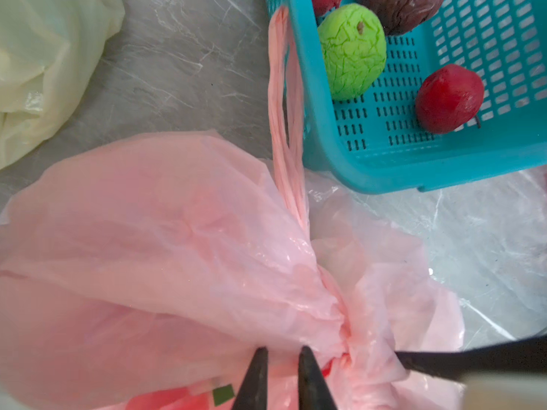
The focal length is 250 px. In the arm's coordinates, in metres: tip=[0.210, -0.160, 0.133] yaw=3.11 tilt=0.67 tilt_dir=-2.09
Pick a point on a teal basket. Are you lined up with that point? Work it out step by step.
Teal basket: at (509, 39)
Spot straight below the gripper: (278, 351)
Offset right in the picture: about 0.244 m
Offset up in the picture: about 0.227 m
Picture right, in the arm's axes = (cos(yaw), sin(yaw)) = (cos(3.11), sin(3.11)) = (-1.000, 0.032)
Picture up, in the arm's axes = (-sin(yaw), cos(yaw)) = (-0.032, -1.000)
Move = offset right * picture right + offset up * picture up = 0.244 * (-1.000, 0.032) + 0.227 * (-0.032, -1.000) = (-0.251, -0.219) m
Target = tip + move = (0.210, -0.160) + (-0.251, -0.219) = (-0.041, -0.379) m
Distance to move = sqrt((-0.251)^2 + (-0.219)^2) = 0.333 m
Lined up (within 0.02 m)? 0.333 >= 0.02, so no
